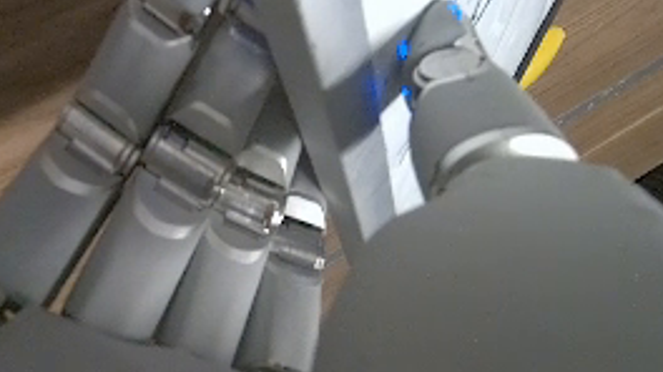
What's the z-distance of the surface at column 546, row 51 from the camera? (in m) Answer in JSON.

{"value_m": 0.40}

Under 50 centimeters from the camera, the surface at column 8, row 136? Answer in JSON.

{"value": true}

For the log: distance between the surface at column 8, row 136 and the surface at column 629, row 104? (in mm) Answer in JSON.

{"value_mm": 609}

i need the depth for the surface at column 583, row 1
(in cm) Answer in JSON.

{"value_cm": 44}

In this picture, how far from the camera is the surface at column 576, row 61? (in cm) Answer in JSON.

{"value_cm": 51}

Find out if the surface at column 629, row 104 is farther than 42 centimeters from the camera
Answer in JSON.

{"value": true}

